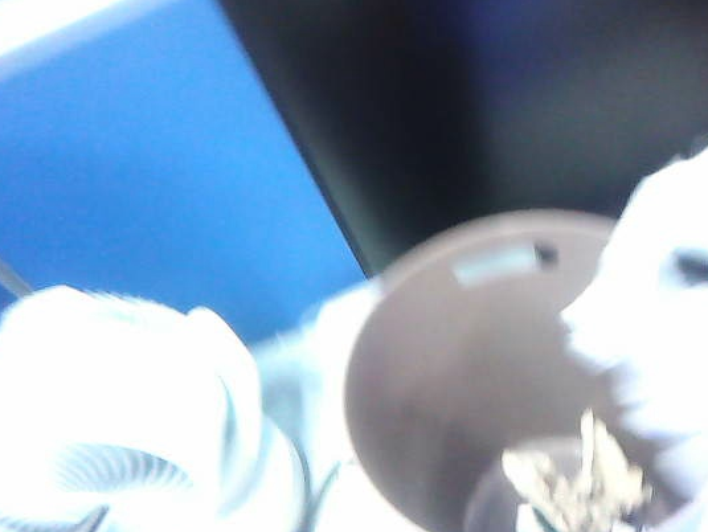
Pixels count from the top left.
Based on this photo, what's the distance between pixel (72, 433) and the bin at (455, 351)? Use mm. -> 280mm.
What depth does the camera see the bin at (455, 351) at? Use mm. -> 431mm.
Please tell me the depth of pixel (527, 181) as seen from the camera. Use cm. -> 48.9cm.
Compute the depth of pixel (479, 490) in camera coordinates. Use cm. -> 49.8cm.
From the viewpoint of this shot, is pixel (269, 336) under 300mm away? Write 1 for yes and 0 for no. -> 0
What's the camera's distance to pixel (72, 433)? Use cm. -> 43.6cm.
